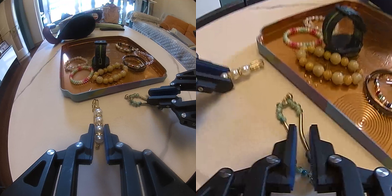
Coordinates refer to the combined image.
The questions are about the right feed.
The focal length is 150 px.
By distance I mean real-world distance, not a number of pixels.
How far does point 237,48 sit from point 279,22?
7.4 centimetres

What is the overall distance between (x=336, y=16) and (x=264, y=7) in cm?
20.2

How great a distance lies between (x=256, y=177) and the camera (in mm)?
67

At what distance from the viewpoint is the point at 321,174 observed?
0.240ft

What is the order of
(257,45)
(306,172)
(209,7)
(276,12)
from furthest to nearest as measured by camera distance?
(209,7) → (276,12) → (257,45) → (306,172)

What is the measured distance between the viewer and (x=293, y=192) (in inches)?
4.29

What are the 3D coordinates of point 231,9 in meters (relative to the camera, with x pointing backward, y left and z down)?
(-0.996, 0.502, -0.687)

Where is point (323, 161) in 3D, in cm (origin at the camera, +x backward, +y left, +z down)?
(-8.3, -1.6, 3.7)

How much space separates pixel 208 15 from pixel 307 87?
1133mm

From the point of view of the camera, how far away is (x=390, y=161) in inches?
4.14

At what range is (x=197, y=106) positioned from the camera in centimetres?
15.3

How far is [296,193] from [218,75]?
14.4 centimetres

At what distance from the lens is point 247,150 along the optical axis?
129mm

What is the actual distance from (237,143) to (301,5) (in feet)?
0.95

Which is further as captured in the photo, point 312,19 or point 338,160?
point 312,19

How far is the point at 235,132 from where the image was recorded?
138mm

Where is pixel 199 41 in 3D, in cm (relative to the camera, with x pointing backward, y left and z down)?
(-22.8, 17.2, -10.0)

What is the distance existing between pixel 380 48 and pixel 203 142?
0.27m

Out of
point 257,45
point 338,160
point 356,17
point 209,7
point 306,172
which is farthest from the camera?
point 209,7

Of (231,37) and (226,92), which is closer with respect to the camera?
(226,92)

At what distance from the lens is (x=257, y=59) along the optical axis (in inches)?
7.55

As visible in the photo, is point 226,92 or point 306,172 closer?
point 306,172

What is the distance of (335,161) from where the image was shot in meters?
0.08
